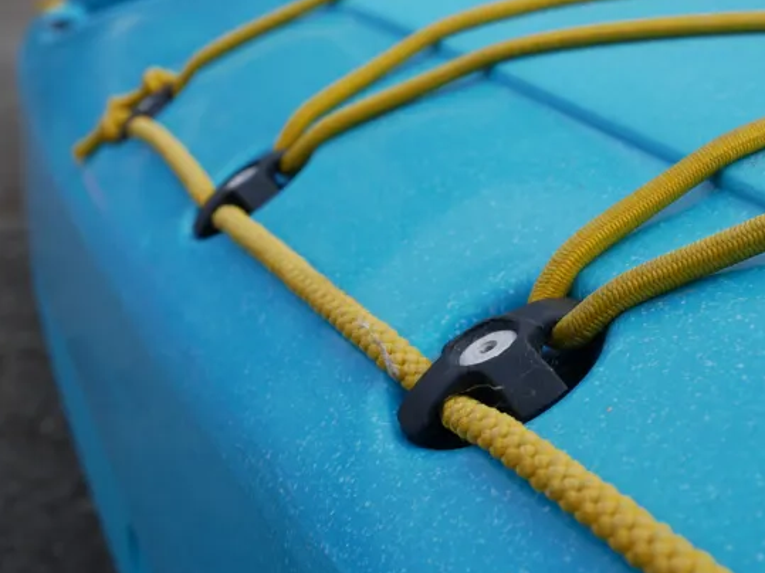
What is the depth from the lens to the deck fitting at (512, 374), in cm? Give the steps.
Edges: (404, 435), (603, 335)
Real span parallel to the image plane ≈ 3.8 cm
Span in pixels = √((603 - 404)² + (435 - 335)²) = 223 px
Focal length ≈ 1440 px
Distance = focal length · real span / span in pixels = 1440 · 3.8 / 223 = 24.5 cm
